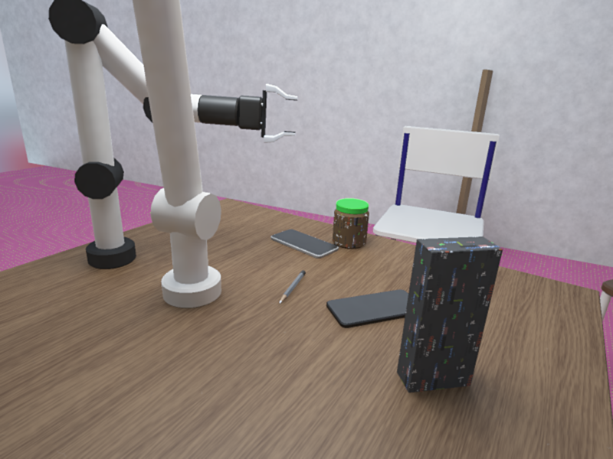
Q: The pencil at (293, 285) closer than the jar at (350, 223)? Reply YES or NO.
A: YES.
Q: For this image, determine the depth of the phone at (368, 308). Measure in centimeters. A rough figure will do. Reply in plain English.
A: That's 65 centimetres.
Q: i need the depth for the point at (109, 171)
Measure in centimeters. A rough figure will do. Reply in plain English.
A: I'd say 70 centimetres.
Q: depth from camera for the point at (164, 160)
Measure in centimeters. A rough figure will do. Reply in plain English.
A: Roughly 57 centimetres.
